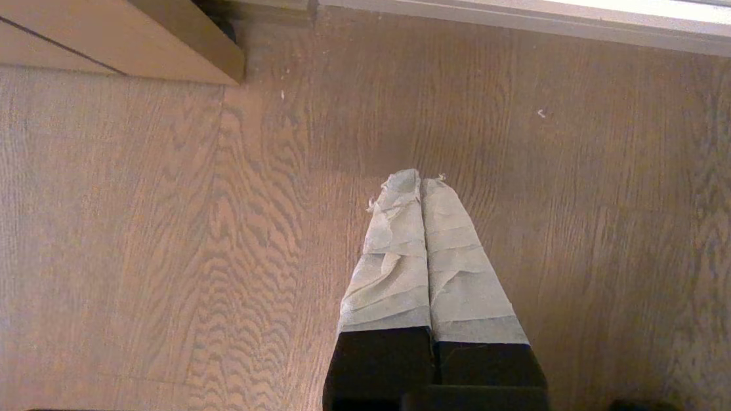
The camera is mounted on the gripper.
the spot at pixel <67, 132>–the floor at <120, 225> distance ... 156 millimetres.
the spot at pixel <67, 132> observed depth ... 628 millimetres.
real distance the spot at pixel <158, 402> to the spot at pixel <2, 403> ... 237 millimetres.
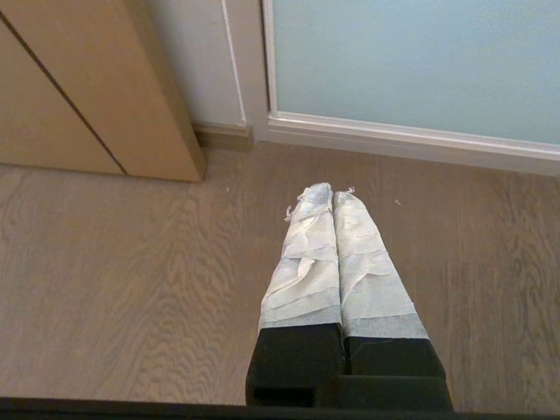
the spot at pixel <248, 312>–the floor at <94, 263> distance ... 330 millimetres.
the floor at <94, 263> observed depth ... 770 millimetres.
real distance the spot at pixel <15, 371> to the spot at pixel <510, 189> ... 1060 millimetres.
